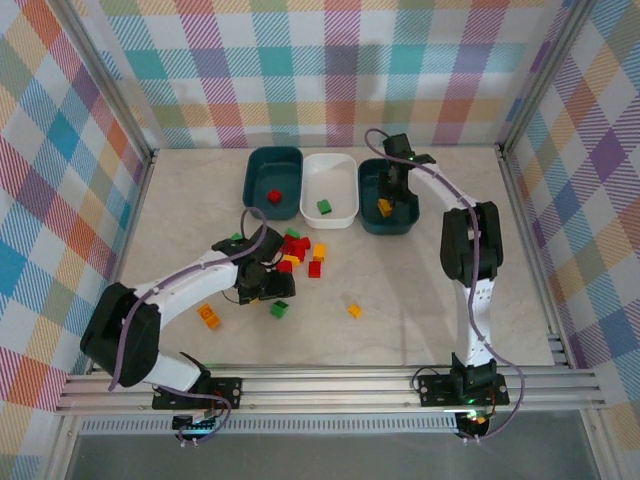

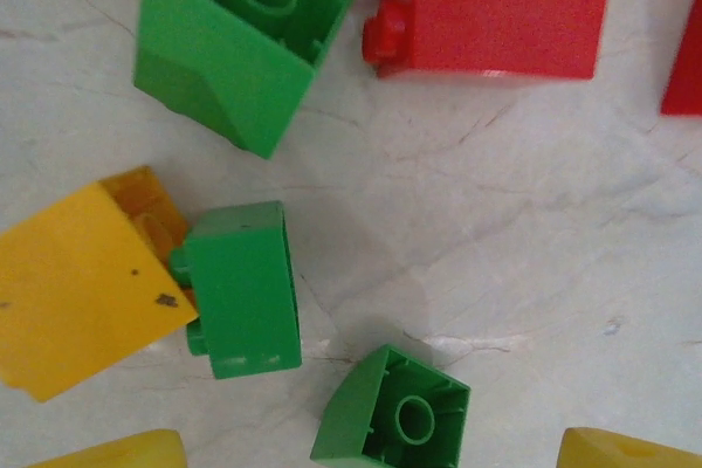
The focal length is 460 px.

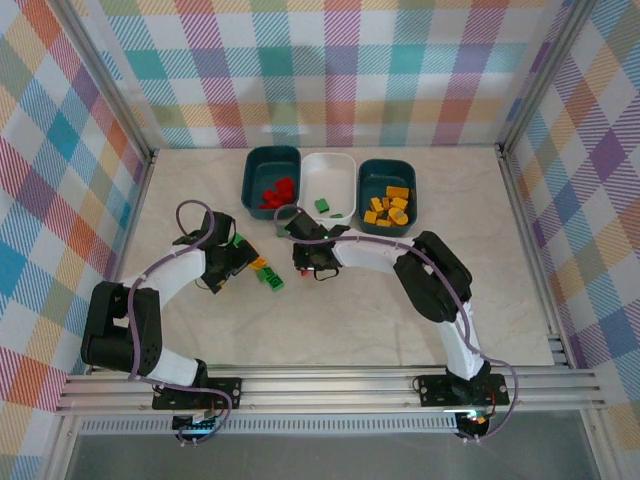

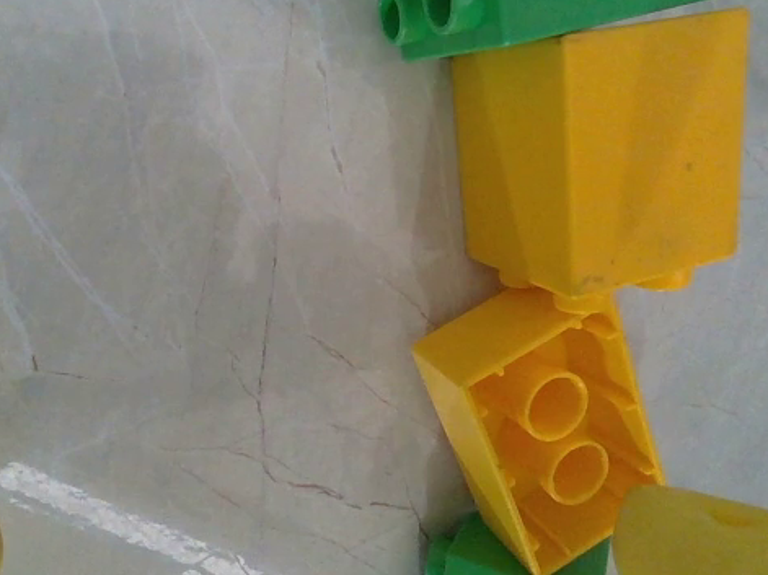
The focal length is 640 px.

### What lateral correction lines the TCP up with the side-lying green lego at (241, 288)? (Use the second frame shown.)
left by 26 millimetres

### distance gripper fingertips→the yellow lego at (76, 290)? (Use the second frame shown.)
approx. 66 millimetres

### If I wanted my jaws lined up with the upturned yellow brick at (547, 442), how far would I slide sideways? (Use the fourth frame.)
right by 45 millimetres

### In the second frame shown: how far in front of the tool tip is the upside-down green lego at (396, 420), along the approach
approx. 26 millimetres

